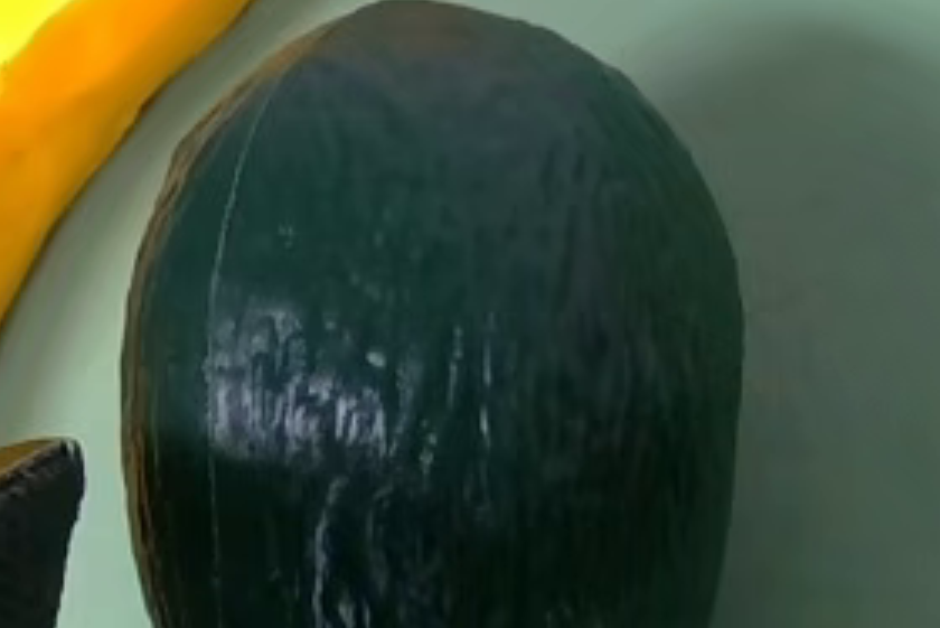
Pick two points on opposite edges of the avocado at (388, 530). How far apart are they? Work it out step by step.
Physical span: about 4.7 cm
Endpoints: (132, 530), (730, 530)
Span in pixels = 730 - 132 = 598 px
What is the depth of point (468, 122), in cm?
9.8
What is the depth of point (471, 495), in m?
0.088
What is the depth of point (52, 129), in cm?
17.2
